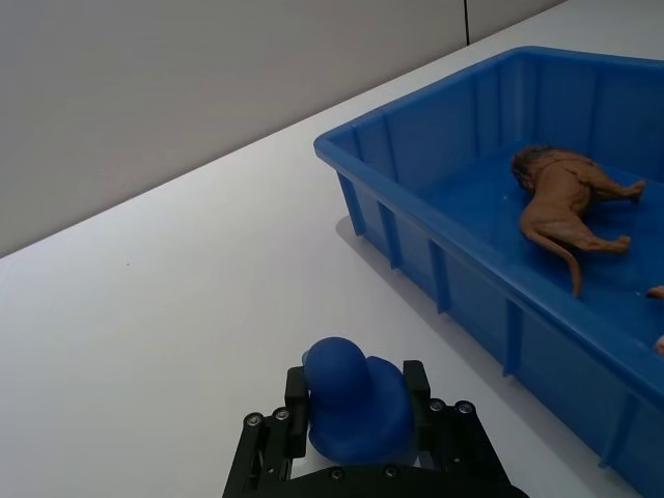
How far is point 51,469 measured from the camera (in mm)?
197

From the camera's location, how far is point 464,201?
27.7cm

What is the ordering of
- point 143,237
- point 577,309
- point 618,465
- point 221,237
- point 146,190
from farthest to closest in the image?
point 146,190 > point 143,237 > point 221,237 > point 618,465 > point 577,309

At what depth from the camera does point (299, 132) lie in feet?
1.485

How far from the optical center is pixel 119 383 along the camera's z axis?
0.755 ft

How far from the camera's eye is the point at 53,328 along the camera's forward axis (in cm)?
28.2

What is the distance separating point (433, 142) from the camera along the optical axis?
0.288 metres

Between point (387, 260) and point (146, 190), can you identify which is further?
point (146, 190)

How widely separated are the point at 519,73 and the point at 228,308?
0.260 meters

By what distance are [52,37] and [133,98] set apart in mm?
77

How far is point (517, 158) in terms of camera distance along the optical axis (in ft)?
0.827

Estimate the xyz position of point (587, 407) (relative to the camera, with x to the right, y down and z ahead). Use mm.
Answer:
(85, 55, 136)

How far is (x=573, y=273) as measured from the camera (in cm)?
19.4

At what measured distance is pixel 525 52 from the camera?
11.14 inches

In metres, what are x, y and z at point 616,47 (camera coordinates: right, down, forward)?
(0.299, -0.207, 0.428)

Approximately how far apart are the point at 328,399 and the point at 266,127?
0.394 metres

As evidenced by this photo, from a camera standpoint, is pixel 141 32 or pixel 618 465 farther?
pixel 141 32

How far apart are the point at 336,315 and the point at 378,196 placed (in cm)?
8.2

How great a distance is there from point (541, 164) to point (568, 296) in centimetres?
14.6

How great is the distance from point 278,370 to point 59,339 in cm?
16.4

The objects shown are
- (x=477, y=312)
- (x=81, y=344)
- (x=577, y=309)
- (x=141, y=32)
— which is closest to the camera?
(x=577, y=309)

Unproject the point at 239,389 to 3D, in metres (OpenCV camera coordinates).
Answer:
(-0.049, 0.075, 0.210)

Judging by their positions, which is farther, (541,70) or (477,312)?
(541,70)
